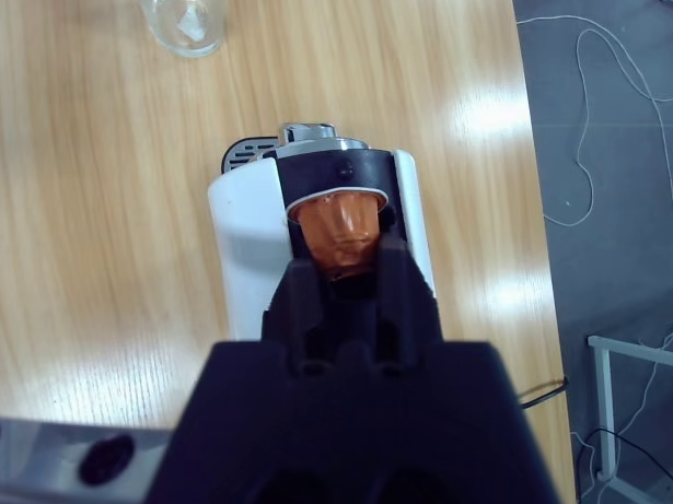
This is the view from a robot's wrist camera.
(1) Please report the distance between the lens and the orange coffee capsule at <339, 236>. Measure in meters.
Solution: 0.109 meters
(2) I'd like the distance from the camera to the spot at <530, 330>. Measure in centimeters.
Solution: 43.2 centimeters
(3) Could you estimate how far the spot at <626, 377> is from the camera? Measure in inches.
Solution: 62.3 inches
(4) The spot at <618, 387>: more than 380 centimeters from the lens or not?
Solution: no
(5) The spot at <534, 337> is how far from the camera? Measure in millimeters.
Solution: 434 millimeters
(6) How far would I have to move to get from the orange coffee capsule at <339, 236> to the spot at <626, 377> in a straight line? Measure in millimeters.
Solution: 2216 millimeters
